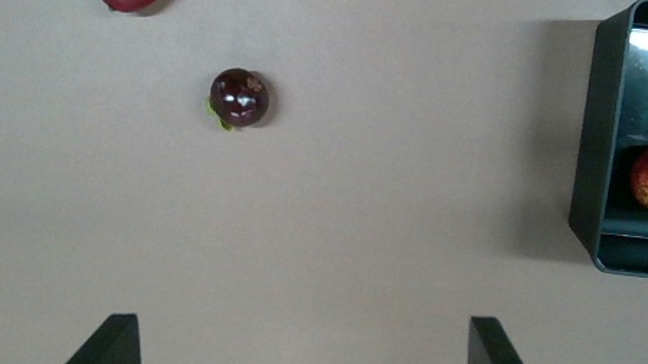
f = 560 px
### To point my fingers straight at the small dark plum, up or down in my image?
In image space, the end effector points at the small dark plum after moving up.

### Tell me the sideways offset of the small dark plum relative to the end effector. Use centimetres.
In the left-right direction, the small dark plum is displaced from the claw by 8.9 cm to the left.

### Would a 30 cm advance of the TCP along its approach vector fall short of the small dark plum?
yes

